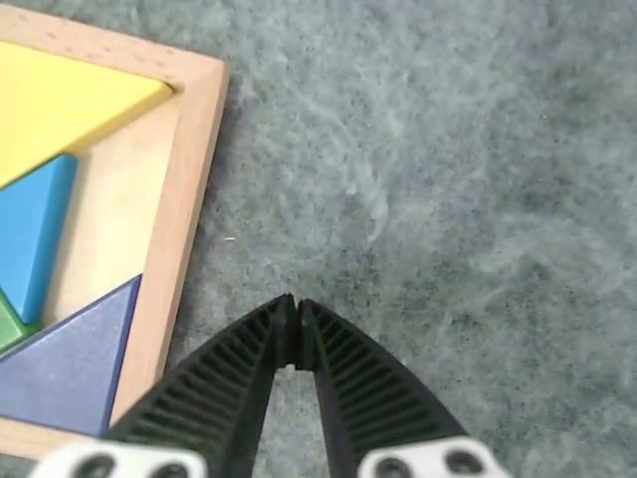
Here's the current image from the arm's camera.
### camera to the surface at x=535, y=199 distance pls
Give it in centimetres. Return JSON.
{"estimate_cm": 14.2}

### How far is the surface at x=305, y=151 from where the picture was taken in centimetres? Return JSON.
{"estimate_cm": 13.7}

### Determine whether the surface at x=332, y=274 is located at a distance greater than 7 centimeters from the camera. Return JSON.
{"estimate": true}

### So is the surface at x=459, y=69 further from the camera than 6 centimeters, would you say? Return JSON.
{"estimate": true}

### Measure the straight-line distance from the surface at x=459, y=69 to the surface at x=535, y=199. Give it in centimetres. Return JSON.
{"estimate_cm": 4.7}

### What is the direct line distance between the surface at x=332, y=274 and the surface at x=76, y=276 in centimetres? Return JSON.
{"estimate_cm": 7.6}

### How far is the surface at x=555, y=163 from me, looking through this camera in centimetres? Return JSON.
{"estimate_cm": 14.2}

